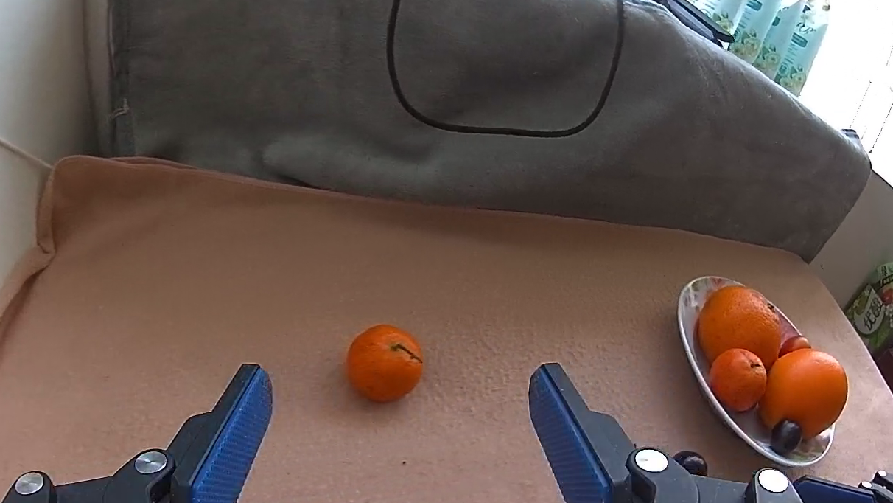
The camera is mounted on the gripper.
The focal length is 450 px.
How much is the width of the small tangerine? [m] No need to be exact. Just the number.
0.04
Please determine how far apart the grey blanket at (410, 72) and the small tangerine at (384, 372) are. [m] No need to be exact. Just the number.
0.18
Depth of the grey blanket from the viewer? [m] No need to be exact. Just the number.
0.26
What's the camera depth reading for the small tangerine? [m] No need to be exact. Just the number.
0.20
